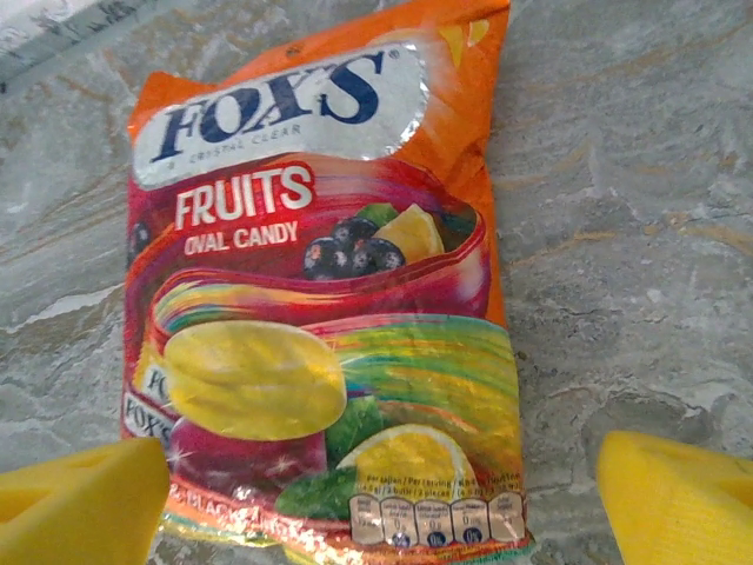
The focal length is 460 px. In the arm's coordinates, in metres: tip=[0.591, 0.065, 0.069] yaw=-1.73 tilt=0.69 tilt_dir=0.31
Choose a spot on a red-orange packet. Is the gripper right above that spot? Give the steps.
Red-orange packet: pixel (322, 377)
Going straight down, the gripper lands at: (405, 444)
Error right in the image ≈ -0.019 m
Error up in the image ≈ 0.015 m
Image right, in the arm's axes = (cos(yaw), sin(yaw)) = (cos(-1.73), sin(-1.73)) = (-0.159, -0.987)
Image up, in the arm's axes = (-sin(yaw), cos(yaw)) = (0.987, -0.159)
Move = error right * image right + error up * image up = -0.019 * (-0.159, -0.987) + 0.015 * (0.987, -0.159) = (0.018, 0.016) m
New position = tip + move = (0.591, 0.065) + (0.018, 0.016) = (0.609, 0.081) m
Length of the move = sqrt(0.018^2 + 0.016^2) = 0.024 m
Lined up (within 0.02 m)? 0.024 >= 0.02, so no
